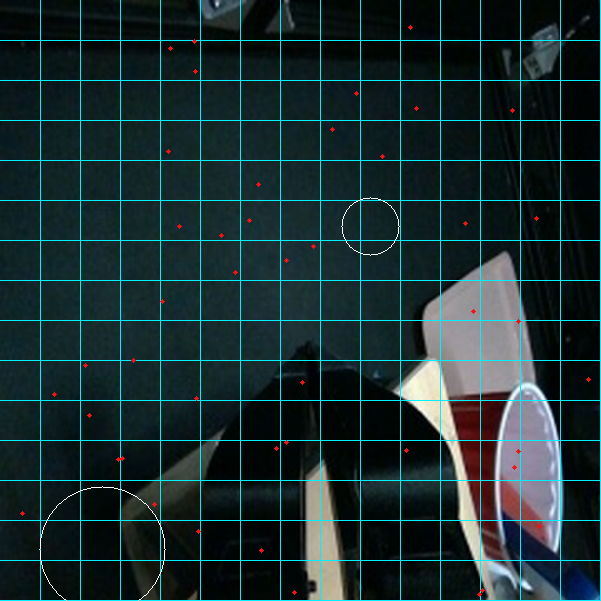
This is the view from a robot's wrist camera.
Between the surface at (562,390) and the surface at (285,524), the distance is 485 mm.
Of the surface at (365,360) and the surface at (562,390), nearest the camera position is the surface at (365,360).
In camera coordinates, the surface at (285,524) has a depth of 64 mm.
